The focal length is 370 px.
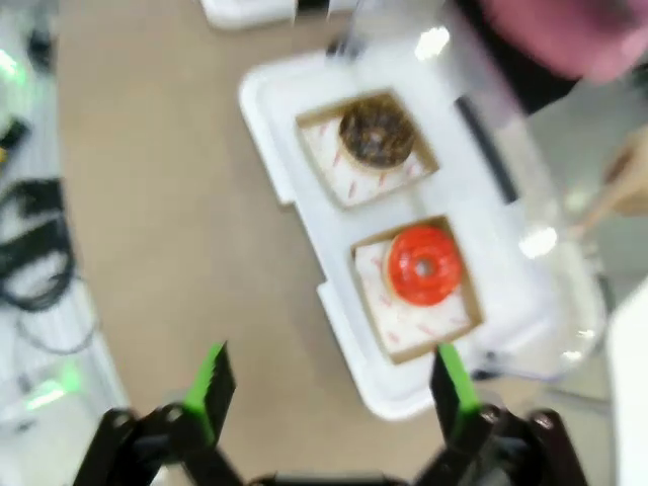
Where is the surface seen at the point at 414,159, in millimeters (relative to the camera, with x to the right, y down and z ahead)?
(114, -116, 446)

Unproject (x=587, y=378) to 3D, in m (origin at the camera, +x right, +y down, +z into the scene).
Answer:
(1.377, 0.668, 1.484)

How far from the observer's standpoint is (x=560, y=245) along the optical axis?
26.7cm

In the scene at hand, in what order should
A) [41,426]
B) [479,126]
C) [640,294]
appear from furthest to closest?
1. [640,294]
2. [41,426]
3. [479,126]

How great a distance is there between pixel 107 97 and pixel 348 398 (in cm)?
49.9

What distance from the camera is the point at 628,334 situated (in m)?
0.503

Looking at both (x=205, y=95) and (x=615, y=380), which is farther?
(x=615, y=380)

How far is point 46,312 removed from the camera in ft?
1.560

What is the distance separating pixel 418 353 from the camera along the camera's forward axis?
1.330ft

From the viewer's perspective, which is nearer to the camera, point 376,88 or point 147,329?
point 147,329

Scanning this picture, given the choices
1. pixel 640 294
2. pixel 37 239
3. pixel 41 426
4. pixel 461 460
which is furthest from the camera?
pixel 640 294

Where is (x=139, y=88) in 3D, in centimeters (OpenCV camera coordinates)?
(-25.0, -21.8, 41.6)

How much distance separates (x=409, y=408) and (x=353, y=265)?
17.9cm

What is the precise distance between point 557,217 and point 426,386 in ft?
0.805

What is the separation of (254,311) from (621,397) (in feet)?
2.179

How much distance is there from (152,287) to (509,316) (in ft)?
1.492

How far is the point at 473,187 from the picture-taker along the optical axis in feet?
1.533

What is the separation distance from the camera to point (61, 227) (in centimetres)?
48.9

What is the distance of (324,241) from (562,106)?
2.166 m

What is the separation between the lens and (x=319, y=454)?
0.386 metres

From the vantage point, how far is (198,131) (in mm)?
421

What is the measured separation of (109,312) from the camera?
0.370 meters
